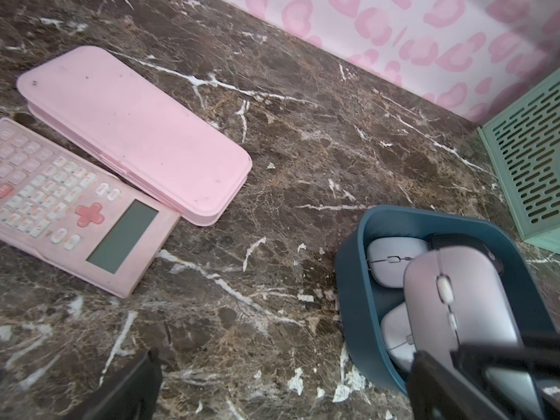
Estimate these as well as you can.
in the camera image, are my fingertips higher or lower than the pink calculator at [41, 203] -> lower
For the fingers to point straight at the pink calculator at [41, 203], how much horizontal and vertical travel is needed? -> 7.3 inches left, 0.3 inches up
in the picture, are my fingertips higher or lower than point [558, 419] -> higher
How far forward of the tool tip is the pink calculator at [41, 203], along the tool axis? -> 4.8 inches
